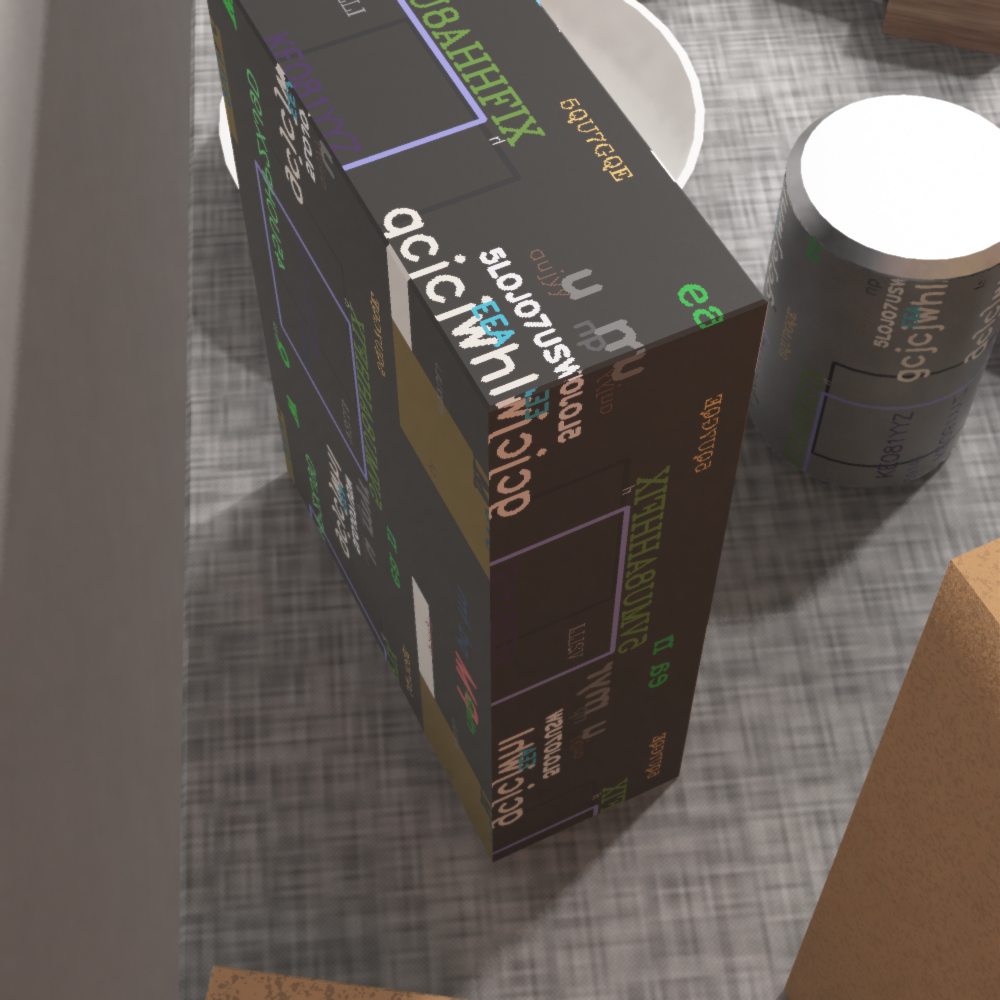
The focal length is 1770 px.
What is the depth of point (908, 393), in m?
0.54
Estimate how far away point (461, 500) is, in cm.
37.9
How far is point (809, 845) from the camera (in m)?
0.51
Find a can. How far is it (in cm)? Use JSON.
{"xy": [880, 290], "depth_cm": 50.2}
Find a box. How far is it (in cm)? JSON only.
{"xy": [495, 381], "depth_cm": 33.6}
